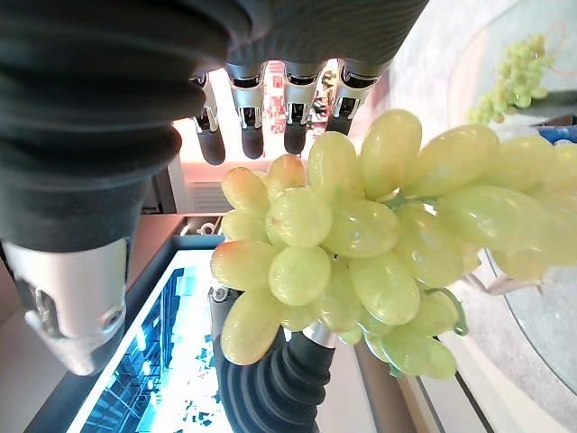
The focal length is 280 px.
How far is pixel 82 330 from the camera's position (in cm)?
10.0

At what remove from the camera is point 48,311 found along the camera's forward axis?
0.085 metres

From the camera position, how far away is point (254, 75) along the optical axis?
144 mm

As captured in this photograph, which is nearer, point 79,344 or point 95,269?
point 95,269

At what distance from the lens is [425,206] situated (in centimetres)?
10.6

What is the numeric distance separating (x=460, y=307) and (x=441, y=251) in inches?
2.23

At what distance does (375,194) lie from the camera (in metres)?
0.108

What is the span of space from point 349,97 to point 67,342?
160mm

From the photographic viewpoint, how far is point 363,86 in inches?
4.96

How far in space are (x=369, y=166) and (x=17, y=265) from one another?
0.351 ft

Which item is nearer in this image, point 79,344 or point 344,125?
point 79,344

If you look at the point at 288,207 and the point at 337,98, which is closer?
the point at 288,207

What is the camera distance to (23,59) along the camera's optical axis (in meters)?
0.038

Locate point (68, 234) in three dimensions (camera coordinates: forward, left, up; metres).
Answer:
(0.064, 0.047, -0.001)

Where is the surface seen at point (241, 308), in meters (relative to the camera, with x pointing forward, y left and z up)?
(0.128, 0.016, -0.035)

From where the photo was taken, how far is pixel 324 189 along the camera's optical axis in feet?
0.339

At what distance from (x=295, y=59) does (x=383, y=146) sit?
4.1 centimetres
